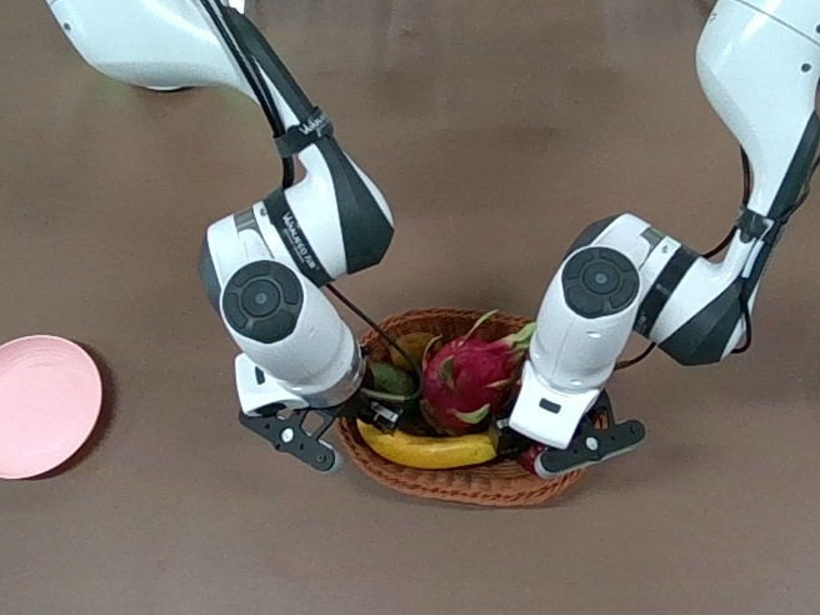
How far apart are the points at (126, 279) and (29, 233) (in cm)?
17.1
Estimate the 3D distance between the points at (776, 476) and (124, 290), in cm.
93.6
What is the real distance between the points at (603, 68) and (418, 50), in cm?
29.2
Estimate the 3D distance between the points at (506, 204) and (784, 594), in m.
0.646
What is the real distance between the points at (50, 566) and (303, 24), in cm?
88.6
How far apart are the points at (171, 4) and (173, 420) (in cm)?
61.4
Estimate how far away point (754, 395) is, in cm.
110.3
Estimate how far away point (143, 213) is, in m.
1.224
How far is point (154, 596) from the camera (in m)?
1.024
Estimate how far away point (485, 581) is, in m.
1.026
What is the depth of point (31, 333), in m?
1.154
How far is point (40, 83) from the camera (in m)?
1.303
